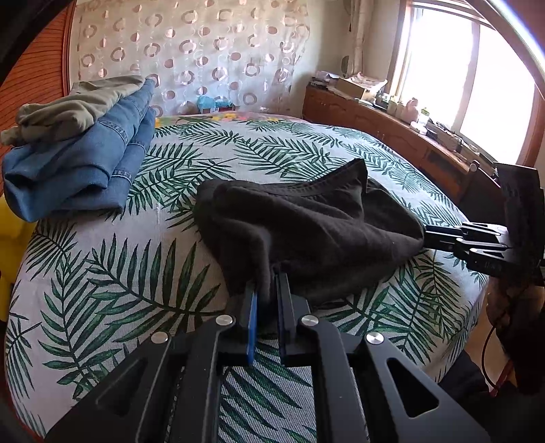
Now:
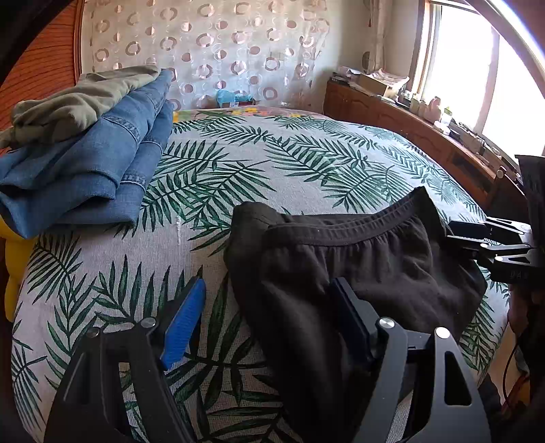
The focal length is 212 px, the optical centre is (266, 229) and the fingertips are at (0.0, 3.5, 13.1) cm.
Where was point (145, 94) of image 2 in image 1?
[131, 102]
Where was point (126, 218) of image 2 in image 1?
[115, 205]
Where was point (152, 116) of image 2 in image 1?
[137, 121]
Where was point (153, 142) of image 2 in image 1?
[138, 144]
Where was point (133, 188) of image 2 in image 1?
[121, 181]
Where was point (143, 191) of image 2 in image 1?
[129, 184]
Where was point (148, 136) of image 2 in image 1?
[133, 139]
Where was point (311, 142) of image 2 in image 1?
[277, 142]
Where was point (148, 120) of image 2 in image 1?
[134, 125]
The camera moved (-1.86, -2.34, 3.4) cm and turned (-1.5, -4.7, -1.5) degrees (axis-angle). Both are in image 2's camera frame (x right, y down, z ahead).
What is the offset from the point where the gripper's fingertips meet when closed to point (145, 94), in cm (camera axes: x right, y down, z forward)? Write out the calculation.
In image 1: (131, 102)
Lens distortion: too large to triangulate
Estimated depth ≈ 18.0 cm
Right of the camera ≈ -14.3 cm
Down from the camera ≈ -15.9 cm
Offset = (right, down, depth) − fingertips = (-14.3, -15.9, 18.0) − (0.0, 3.5, 13.1) = (-14.3, -19.4, 4.9) cm
Between the fingers? no
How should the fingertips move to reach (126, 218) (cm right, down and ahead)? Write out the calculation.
In image 1: (115, 205)
Lens distortion: too large to triangulate
Estimated depth ≈ 14.5 cm
Right of the camera ≈ -11.5 cm
Down from the camera ≈ -0.8 cm
Offset = (right, down, depth) − fingertips = (-11.5, -0.8, 14.5) − (0.0, 3.5, 13.1) = (-11.5, -4.3, 1.4) cm
Between the fingers? no
